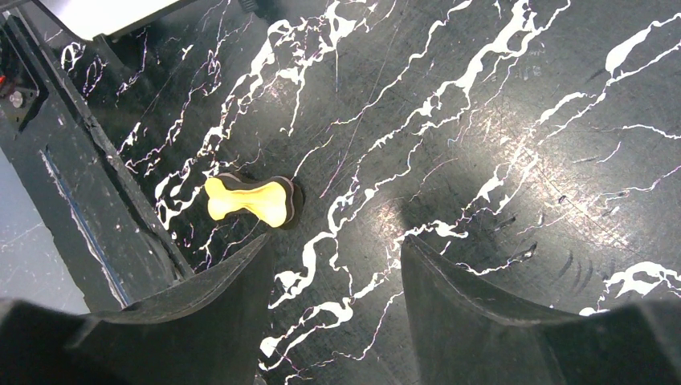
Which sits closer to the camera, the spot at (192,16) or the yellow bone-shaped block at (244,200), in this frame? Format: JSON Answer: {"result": "yellow bone-shaped block at (244,200)"}
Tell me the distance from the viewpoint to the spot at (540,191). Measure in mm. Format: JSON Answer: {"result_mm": 207}
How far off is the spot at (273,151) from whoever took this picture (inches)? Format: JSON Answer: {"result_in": 11.0}
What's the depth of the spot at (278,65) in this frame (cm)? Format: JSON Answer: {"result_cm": 27.5}
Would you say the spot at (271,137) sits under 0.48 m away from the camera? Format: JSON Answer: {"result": true}
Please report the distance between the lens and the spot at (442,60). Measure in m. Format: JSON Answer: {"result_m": 0.226}
